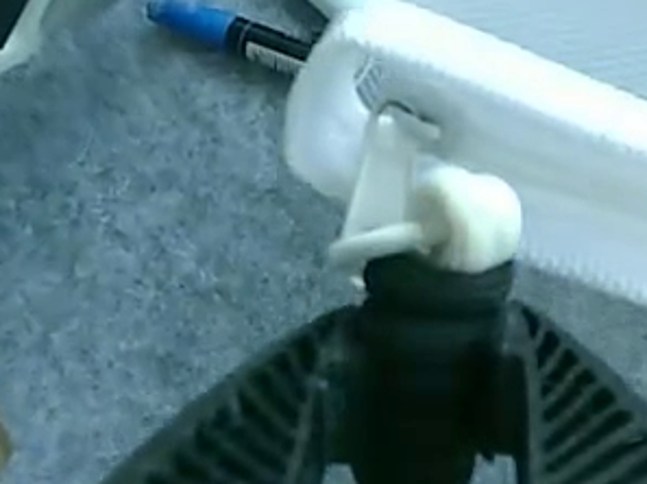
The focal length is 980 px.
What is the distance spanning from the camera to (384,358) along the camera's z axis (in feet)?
0.397

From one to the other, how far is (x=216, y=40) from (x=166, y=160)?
0.117 feet

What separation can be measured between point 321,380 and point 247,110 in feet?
0.534

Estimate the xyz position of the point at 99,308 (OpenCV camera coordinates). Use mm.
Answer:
(-54, 16, 253)

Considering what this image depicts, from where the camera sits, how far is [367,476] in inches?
5.06

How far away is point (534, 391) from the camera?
11.1cm

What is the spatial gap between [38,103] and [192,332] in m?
0.082

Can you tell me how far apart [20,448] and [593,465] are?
0.175 metres

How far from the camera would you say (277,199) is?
10.14 inches

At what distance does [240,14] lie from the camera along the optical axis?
28.3 centimetres

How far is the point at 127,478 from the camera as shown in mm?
98

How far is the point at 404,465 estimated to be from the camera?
0.415 feet

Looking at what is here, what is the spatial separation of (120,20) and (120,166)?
47 mm

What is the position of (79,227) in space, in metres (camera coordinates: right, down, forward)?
(-0.061, -0.004, 0.263)

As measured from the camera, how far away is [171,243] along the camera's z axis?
257 millimetres

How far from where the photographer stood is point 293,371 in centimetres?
11.6

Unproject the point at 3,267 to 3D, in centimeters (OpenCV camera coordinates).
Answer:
(-7.8, 0.5, 26.2)
